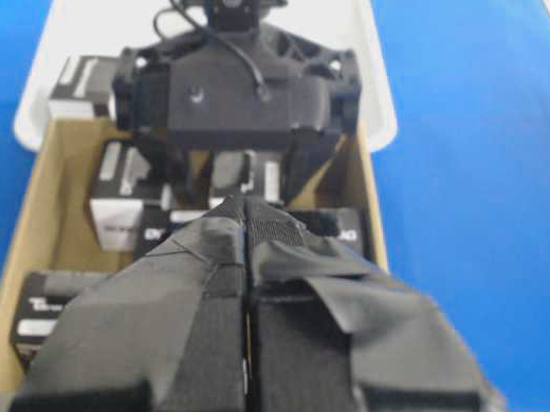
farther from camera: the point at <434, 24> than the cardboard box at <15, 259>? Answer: yes
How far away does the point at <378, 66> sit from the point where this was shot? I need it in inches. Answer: 22.0 in
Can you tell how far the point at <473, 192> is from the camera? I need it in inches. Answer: 20.2 in
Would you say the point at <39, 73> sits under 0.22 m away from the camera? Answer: no
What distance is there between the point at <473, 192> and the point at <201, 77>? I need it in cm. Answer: 25.4 cm
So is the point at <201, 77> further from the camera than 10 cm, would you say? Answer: yes
